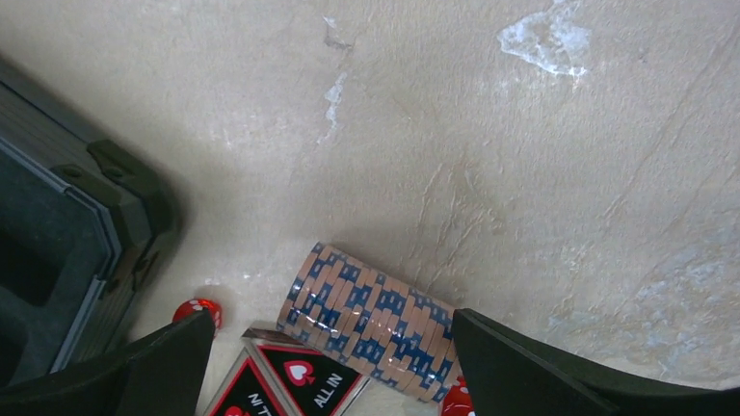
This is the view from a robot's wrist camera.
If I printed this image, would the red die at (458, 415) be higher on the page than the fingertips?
no
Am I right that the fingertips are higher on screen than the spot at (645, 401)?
yes
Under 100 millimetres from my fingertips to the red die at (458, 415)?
yes
